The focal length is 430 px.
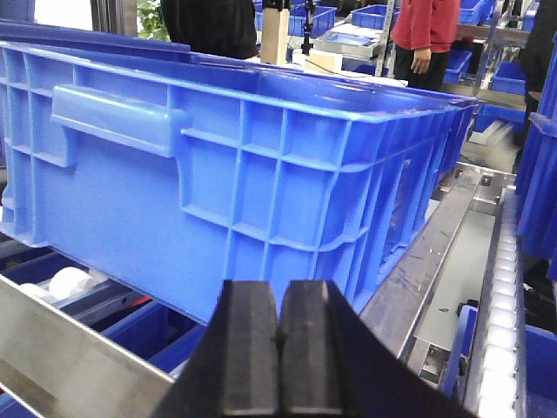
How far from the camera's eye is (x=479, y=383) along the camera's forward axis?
33.1 cm

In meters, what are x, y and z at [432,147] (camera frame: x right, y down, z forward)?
(0.160, -0.049, 0.447)

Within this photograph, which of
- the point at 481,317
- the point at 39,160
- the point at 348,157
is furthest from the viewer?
the point at 481,317

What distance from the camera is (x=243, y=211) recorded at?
0.253 metres

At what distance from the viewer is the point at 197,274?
11.28 inches

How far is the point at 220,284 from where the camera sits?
28.4cm

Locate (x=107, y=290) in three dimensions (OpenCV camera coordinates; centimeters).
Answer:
(-13.8, 7.7, 35.0)

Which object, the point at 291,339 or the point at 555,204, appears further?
the point at 555,204

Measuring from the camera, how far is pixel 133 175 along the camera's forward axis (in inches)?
11.56

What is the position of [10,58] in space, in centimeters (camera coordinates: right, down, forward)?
(-19.7, -10.1, 31.9)

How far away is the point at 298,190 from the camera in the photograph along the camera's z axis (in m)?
0.239

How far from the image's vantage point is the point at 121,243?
31.9cm

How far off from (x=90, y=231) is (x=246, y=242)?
14.5cm

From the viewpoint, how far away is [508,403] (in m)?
0.308

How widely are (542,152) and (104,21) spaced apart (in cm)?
95.1

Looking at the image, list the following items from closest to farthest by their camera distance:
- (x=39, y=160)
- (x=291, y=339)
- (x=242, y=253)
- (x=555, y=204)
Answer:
(x=291, y=339) < (x=242, y=253) < (x=39, y=160) < (x=555, y=204)

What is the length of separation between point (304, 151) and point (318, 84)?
0.438 meters

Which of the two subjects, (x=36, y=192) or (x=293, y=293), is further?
(x=36, y=192)

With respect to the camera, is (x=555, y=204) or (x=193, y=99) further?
(x=555, y=204)

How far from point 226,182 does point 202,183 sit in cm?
1.9

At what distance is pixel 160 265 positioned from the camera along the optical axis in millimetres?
303

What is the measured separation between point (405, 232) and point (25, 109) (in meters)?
0.362

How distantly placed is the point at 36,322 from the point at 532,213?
0.536 meters
